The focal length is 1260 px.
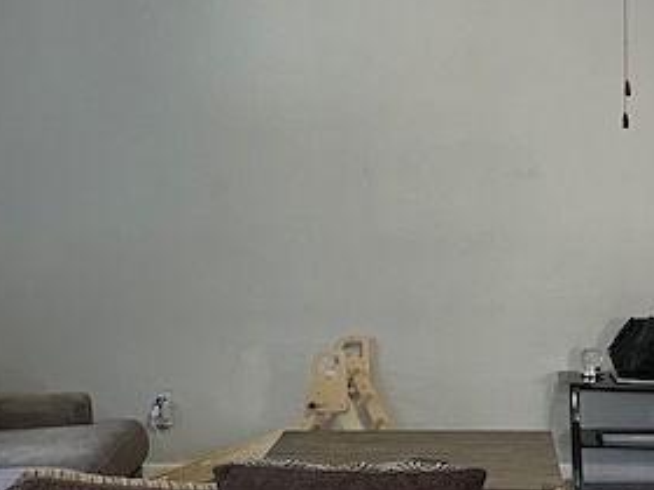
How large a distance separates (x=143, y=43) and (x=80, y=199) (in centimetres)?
77

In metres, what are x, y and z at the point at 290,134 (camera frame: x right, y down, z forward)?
(-0.16, -0.51, 5.77)

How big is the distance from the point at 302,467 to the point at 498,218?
3.09 metres

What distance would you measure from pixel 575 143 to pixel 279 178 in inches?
53.4

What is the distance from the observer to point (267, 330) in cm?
581

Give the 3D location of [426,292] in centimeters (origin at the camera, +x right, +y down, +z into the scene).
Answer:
(45, 22, 574)

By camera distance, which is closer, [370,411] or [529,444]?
[529,444]

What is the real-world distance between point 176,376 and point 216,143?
109 centimetres

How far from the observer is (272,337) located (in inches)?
229

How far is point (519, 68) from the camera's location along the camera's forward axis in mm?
5633

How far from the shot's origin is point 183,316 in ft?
19.2

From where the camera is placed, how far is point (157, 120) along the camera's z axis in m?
5.82

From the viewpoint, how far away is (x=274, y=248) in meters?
5.80

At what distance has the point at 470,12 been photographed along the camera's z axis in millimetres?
5645

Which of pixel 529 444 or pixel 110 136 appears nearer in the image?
pixel 529 444

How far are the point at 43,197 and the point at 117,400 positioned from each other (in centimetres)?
100

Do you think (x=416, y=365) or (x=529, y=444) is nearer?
(x=529, y=444)

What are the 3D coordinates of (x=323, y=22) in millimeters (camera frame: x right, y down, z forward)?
(-15, -1016, 5727)

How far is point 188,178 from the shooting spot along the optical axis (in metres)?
5.82

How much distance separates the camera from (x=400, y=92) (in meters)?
5.71

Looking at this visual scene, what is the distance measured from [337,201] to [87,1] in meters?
1.47
